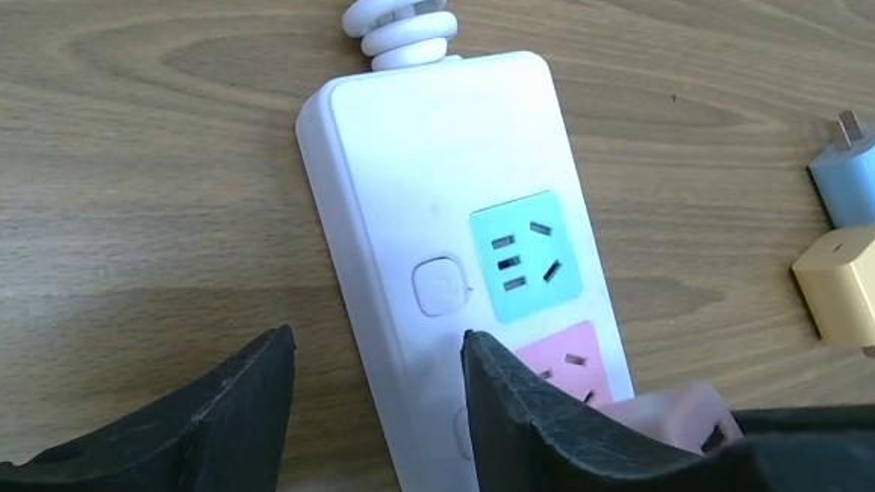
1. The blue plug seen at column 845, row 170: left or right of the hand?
right
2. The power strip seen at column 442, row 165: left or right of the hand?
right
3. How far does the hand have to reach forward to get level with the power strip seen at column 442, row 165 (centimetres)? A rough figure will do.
approx. 5 centimetres
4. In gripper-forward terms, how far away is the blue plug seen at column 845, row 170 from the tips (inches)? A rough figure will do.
approx. 5 inches
